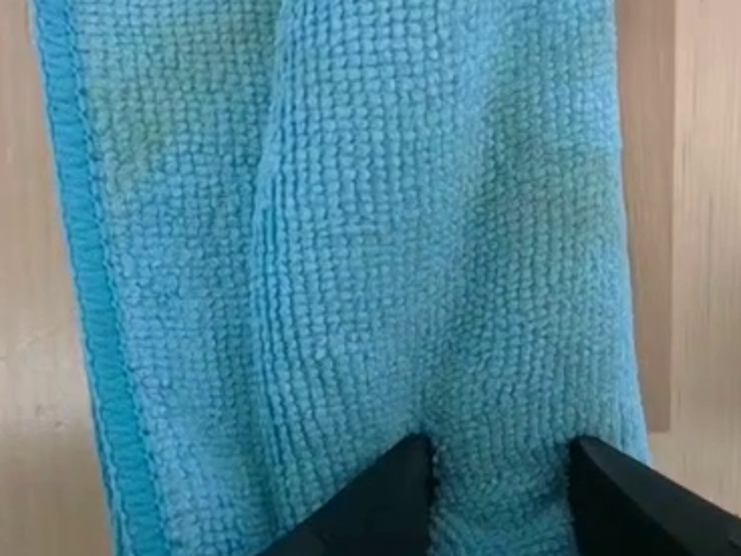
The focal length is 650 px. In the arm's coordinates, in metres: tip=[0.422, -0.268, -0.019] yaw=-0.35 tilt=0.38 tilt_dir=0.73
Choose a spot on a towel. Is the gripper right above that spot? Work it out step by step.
Towel: at (337, 146)
Where the gripper would land: (490, 469)
Gap right in the image ≈ -0.025 m
Gap up in the image ≈ 0.051 m
Image right, in the arm's axes = (cos(yaw), sin(yaw)) = (cos(-0.35), sin(-0.35)) = (0.939, -0.343)
Image up, in the arm's axes = (-sin(yaw), cos(yaw)) = (0.343, 0.939)
Move = gap right × image right + gap up × image up = -0.025 × (0.939, -0.343) + 0.051 × (0.343, 0.939) = (-0.006, 0.056) m
New position = tip + move = (0.422, -0.268) + (-0.006, 0.056) = (0.416, -0.212) m
Distance to move = √((-0.006)² + 0.056²) = 0.056 m
Lined up (within 0.02 m)? 0.056 ≥ 0.02, so no
